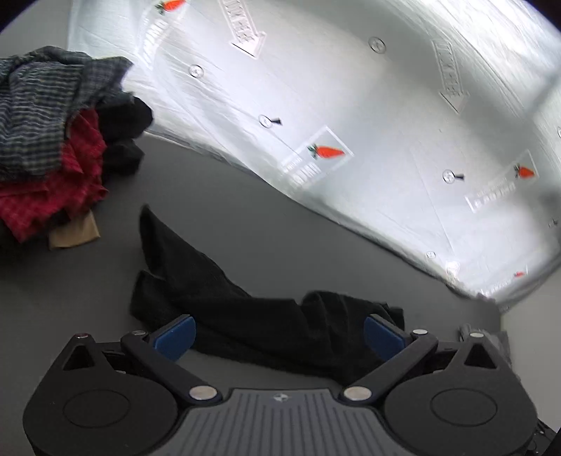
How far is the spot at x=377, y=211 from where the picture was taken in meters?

0.604

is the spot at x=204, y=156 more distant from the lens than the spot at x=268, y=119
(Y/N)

Y

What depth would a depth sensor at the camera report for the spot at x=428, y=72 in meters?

0.341

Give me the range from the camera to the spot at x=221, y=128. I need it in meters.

0.528

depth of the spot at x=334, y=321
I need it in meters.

0.431

